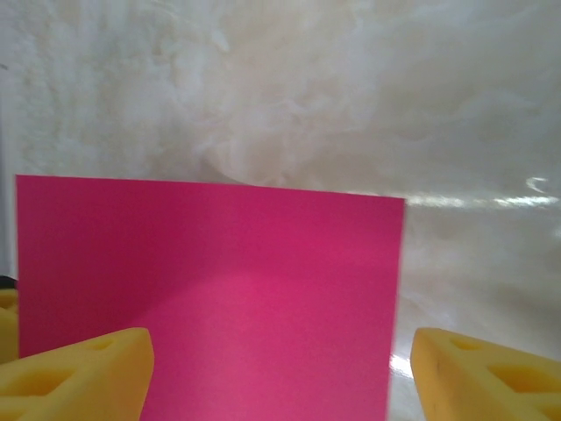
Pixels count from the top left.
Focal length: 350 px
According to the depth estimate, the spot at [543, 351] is 9.7 cm from the camera.
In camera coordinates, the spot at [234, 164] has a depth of 18.1 cm.
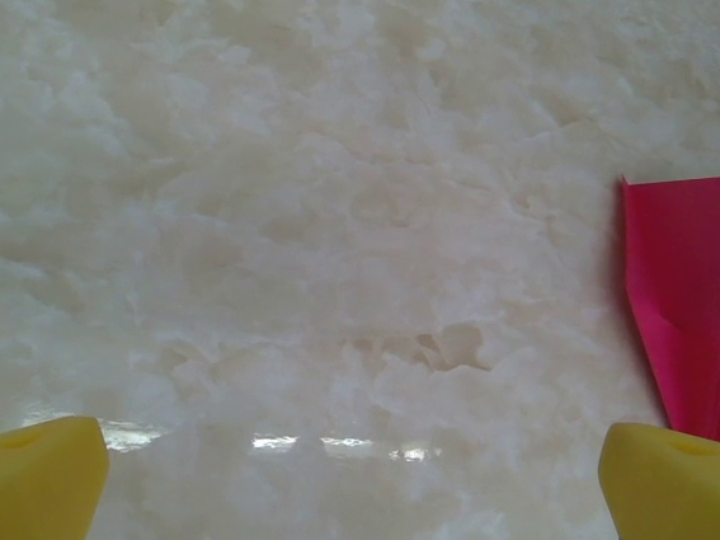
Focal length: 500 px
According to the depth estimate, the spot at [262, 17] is 31.4 cm from the camera.
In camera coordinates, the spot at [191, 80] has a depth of 28.8 cm.
